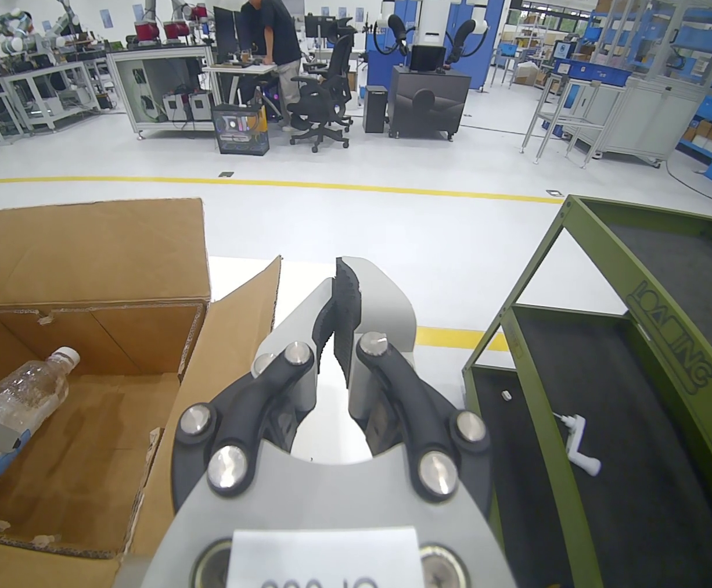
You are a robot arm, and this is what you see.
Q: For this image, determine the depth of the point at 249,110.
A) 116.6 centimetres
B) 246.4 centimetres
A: B
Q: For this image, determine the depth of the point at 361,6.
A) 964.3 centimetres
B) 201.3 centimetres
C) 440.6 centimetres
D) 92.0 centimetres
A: C
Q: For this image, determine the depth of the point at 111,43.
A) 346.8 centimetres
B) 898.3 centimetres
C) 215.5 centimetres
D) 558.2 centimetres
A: A
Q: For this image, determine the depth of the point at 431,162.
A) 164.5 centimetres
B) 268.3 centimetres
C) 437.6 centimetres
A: B
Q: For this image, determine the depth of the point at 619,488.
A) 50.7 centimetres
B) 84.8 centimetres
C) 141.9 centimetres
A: A
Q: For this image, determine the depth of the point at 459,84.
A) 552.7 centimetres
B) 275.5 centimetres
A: B
